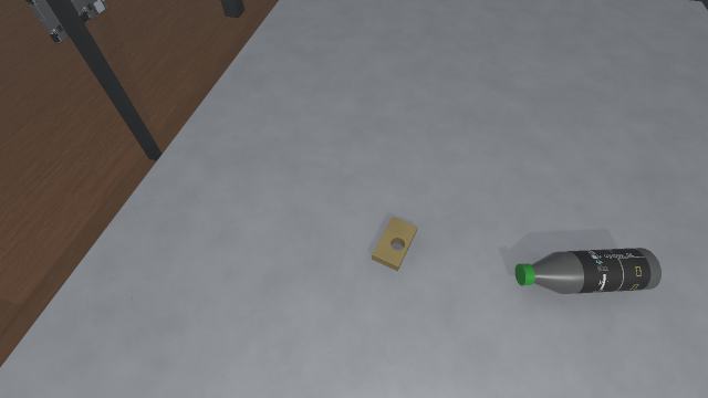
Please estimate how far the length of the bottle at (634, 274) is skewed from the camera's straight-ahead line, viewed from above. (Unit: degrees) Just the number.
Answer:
86
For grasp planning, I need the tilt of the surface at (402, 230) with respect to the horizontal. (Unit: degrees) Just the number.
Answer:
0
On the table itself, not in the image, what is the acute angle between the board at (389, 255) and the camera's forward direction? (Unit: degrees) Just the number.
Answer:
26
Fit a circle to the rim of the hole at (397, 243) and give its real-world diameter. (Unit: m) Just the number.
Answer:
0.022
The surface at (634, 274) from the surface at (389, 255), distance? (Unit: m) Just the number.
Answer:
0.326
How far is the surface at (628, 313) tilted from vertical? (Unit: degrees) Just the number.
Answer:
90
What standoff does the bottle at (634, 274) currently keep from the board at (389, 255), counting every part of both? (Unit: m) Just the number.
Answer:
0.150
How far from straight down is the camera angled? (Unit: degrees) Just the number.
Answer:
37
